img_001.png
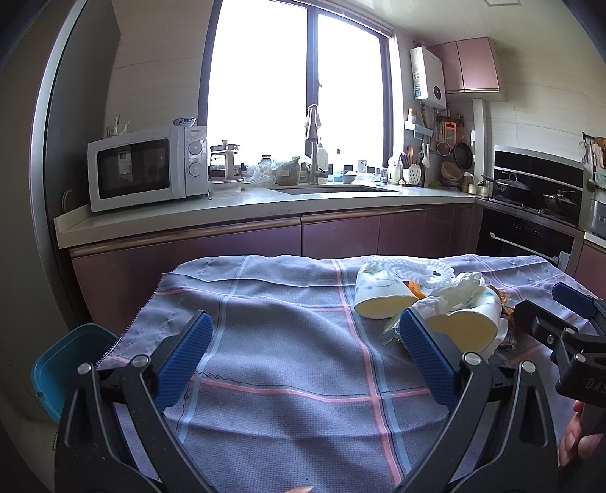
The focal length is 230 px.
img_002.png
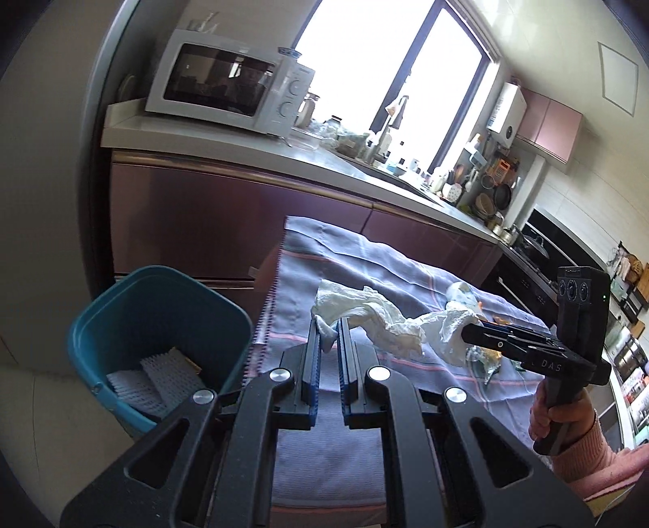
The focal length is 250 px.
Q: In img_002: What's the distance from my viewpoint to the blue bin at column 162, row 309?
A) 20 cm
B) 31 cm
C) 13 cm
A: B
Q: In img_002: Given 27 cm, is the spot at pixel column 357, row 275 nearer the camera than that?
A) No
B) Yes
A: A
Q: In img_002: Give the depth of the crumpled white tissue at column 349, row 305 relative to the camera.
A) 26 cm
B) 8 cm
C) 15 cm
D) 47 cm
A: C
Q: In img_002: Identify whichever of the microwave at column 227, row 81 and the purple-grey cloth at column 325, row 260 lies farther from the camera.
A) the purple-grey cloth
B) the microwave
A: B
